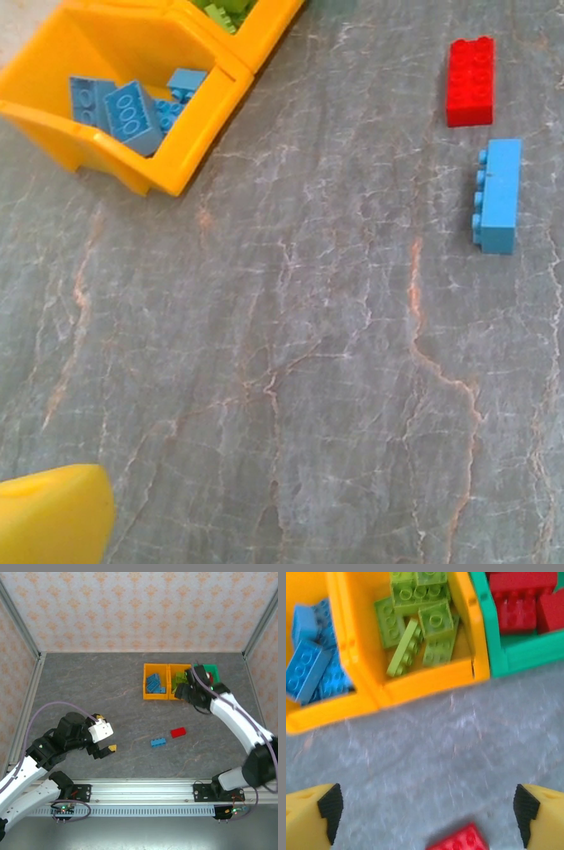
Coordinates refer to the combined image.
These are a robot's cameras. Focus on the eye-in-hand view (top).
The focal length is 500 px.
the red lego seen at 469,80 est. width (centimeters) = 3.1
width across the blue lego seen at 497,193 (centimeters) = 2.5
the blue lego seen at 497,193 overall length (centimeters) = 7.0
farthest of the red lego seen at 469,80 and the blue lego seen at 497,193 = red lego
straight-line distance the blue lego seen at 497,193 to the red lego seen at 469,80 (centimeters) = 10.9
